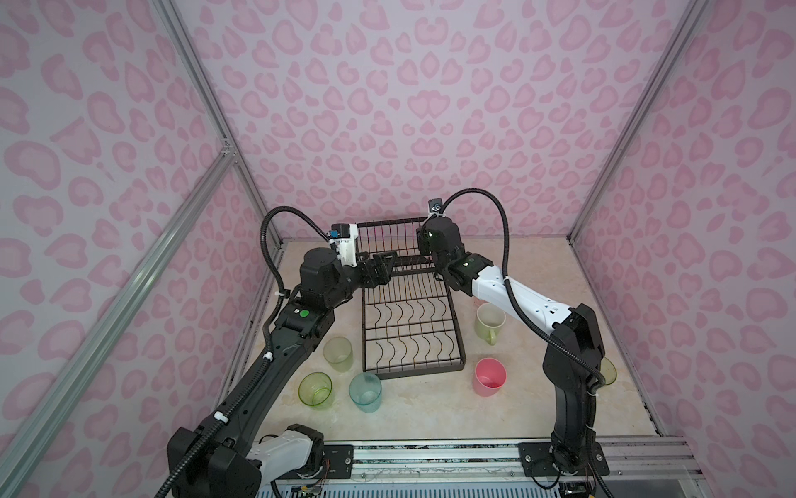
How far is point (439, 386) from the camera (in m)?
0.87
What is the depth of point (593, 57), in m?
0.79
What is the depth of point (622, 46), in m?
0.78
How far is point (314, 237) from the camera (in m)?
1.26
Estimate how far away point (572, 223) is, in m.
1.22
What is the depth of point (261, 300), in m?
1.09
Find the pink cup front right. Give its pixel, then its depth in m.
(490, 375), 0.859 m
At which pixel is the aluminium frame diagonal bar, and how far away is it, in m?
(225, 161), 0.886 m
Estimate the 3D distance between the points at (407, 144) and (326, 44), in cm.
33.1
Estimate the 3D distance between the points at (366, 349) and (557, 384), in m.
0.53
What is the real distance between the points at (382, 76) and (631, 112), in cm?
72.0
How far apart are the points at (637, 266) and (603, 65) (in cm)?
57.2
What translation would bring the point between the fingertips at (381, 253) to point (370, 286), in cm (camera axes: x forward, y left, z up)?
-8.2, 1.6, -7.2
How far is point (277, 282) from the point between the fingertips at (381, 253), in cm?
24.6
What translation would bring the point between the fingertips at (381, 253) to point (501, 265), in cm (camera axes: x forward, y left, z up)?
-12.2, -25.1, -2.8
